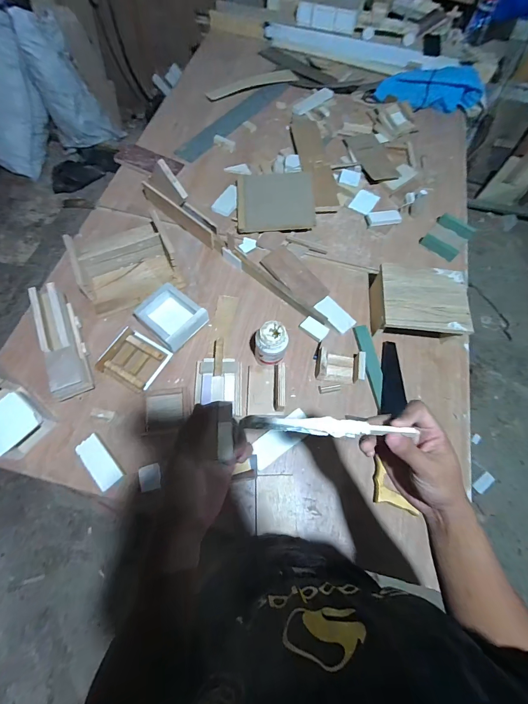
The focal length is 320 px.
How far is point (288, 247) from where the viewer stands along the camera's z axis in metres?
0.994

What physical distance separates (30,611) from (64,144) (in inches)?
97.89

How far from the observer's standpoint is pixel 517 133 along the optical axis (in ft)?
6.280

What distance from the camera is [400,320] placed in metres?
0.811

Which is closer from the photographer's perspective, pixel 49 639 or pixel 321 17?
pixel 49 639

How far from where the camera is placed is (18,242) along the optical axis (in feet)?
5.855

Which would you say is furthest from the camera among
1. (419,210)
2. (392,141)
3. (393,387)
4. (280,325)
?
(392,141)

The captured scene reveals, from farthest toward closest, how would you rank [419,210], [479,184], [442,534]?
[479,184]
[419,210]
[442,534]

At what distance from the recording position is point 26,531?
1228 millimetres

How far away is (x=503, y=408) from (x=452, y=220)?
1063mm

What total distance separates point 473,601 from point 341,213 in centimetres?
103.5

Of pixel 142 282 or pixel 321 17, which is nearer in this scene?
pixel 142 282

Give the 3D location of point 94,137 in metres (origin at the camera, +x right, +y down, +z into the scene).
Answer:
(-1.111, -1.411, 2.094)

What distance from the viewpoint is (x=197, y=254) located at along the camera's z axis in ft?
3.215

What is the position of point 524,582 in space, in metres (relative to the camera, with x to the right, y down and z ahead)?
(1.089, 0.967, 1.334)

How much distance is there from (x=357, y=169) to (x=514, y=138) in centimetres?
155.9

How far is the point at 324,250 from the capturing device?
98.9 centimetres

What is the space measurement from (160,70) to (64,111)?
0.669 meters

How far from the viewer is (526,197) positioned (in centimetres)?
213.0

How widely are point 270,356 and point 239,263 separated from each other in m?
0.350

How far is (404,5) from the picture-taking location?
1.526 metres

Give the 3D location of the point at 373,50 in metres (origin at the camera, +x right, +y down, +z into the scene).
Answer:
(0.479, -1.316, 1.390)

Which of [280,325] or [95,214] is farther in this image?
[95,214]
